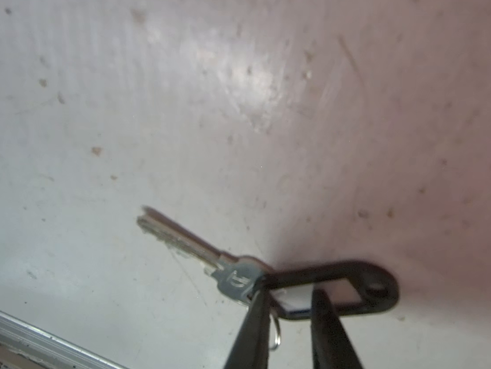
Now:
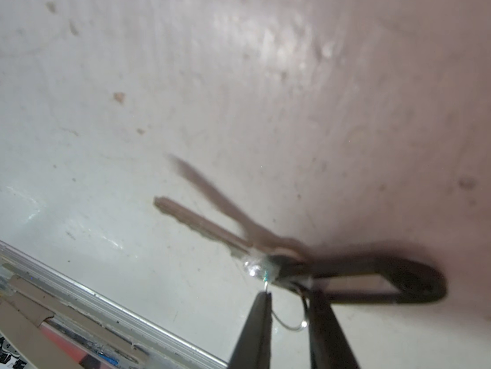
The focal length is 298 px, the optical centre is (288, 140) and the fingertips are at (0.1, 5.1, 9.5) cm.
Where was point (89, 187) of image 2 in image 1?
[59, 226]
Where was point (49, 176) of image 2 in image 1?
[17, 217]
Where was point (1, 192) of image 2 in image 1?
out of view
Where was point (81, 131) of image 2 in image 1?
[57, 178]
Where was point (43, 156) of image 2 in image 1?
[14, 199]
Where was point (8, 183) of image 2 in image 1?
out of view
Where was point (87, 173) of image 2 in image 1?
[58, 214]
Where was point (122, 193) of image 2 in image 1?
[91, 230]
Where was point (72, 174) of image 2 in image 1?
[43, 214]
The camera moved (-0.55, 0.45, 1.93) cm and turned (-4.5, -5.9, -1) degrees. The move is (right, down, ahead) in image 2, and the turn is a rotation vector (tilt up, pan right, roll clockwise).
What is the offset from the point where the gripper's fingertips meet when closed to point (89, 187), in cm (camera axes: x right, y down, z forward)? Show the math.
In image 1: (59, 226)
Lens distortion: small
Without the rotation = (59, 226) rotated by (4.5, 5.9, 1) degrees = (107, 193)
Shift in x = 107 − 89 = 18 px
Pixels from centre = 107 − 288 = -181 px
Depth = (focal length × move right − pixels from centre × move ahead) / shift = (298 × (-0.55) − (-181) × 1.93) / 18 = (-163.9 − (-349.33)) / 18 = 185.43 / 18 = 10.3 cm
Right of the camera = (x − centre x) × depth / focal length = (89 − 288) × 10.3 / 298 = -6.9 cm
Down from the camera = (y − centre y) × depth / focal length = (187 − 140) × 10.3 / 298 = 1.6 cm
Offset = (right, down, depth) − fingertips = (-6.9, 1.6, 10.3) − (0.1, 5.1, 9.5) = (-7.0, -3.5, 0.8) cm
Would closing now pinch that exact spot? no
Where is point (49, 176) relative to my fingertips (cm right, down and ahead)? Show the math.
In image 1: (17, 217)
Lens distortion: small
Without the rotation = (17, 217) rotated by (4.5, 5.9, 1) degrees = (71, 183)
Shift in x = 71 − 49 = 22 px
Pixels from centre = 71 − 288 = -217 px
Depth = (focal length × move right − pixels from centre × move ahead) / shift = (298 × (-0.55) − (-217) × 1.93) / 22 = (-163.9 − (-418.81)) / 22 = 254.91 / 22 = 11.6 cm
Right of the camera = (x − centre x) × depth / focal length = (49 − 288) × 11.6 / 298 = -9.3 cm
Down from the camera = (y − centre y) × depth / focal length = (176 − 140) × 11.6 / 298 = 1.4 cm
Offset = (right, down, depth) − fingertips = (-9.3, 1.4, 11.6) − (0.1, 5.1, 9.5) = (-9.4, -3.7, 2.1) cm
Would closing now pinch that exact spot? no
